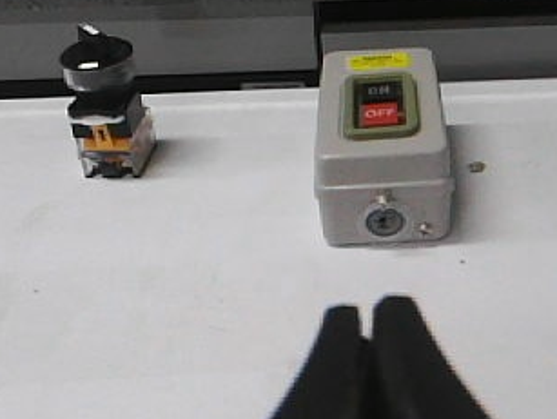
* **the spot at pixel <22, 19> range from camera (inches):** 20
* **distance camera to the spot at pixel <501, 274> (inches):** 14
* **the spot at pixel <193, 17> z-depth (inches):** 19
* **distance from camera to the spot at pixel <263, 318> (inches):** 14
